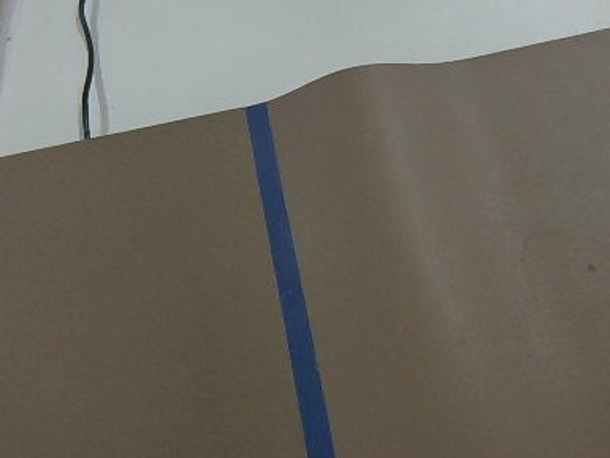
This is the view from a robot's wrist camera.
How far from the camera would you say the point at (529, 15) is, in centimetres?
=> Roughly 48.5 cm
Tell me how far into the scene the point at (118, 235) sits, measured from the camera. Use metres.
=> Roughly 0.325 m
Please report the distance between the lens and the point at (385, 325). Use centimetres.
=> Roughly 29.1 cm
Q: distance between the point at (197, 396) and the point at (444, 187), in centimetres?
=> Roughly 13.3 cm
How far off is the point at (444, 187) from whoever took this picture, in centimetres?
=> Roughly 31.5 cm
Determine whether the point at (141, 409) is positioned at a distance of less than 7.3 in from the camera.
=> Nope
